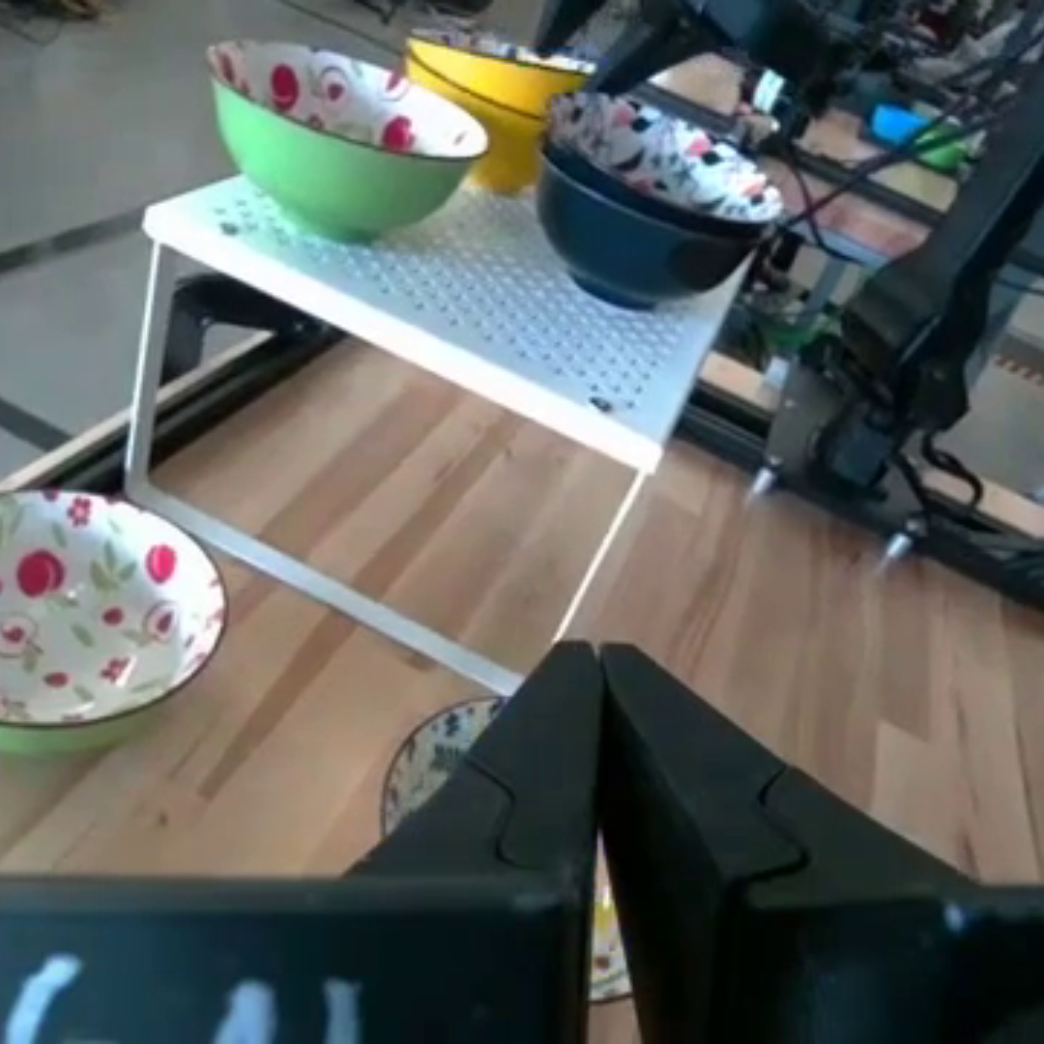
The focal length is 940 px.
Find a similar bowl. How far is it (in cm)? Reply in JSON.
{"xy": [372, 117], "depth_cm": 44.5}
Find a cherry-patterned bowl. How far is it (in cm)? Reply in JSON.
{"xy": [42, 598], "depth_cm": 38.1}
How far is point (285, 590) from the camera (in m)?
0.456
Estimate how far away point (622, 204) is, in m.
0.398
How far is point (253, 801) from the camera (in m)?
0.364
